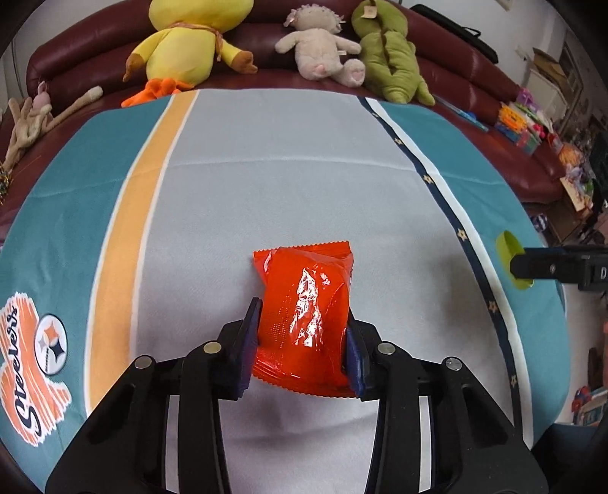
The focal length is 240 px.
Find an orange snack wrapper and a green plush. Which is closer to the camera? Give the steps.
Orange snack wrapper: at (307, 280), depth ≈ 11.0 cm
Green plush: at (393, 78), depth ≈ 56.8 cm
Depths: 11.0 < 56.8
Answer: orange snack wrapper
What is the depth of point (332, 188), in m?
0.225
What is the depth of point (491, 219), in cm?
25.2
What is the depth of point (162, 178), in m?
0.208
